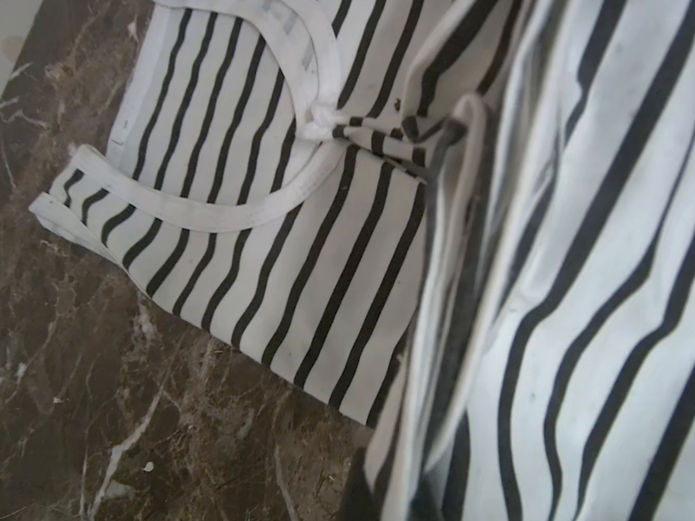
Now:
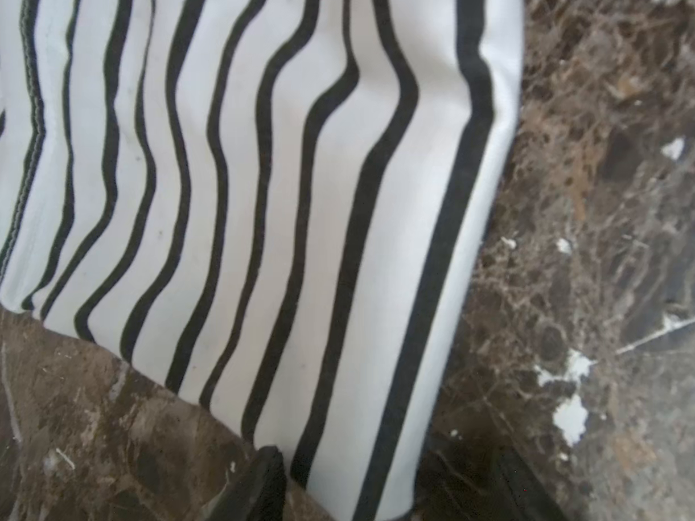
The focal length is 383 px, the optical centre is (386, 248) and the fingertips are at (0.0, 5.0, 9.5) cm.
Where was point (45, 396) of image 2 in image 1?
[333, 503]
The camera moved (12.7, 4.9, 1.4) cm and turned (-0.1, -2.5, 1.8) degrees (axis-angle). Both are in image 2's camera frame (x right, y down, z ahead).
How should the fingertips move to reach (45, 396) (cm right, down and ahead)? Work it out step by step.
In image 1: (333, 503)
Lens distortion: small
Without the rotation = (333, 503) rotated by (0.1, 2.5, -1.8) degrees = (358, 502)
Disparity in x = 358 - 45 = 313 px
Pixels from centre = 358 - 386 = -28 px
Depth = (focal length · move right - pixels from centre · move ahead) / disparity = (383 · 12.7 - (-28) · 1.4) / 313 = (4864.1 - (-39.2)) / 313 = 4903.3 / 313 = 15.7 cm
Right of the camera ≈ -14.0 cm
Down from the camera ≈ 5.7 cm
Offset = (right, down, depth) - fingertips = (-14.0, 5.7, 15.7) - (0.0, 5.0, 9.5) = (-14.0, 0.7, 6.2) cm
Between the fingers? no
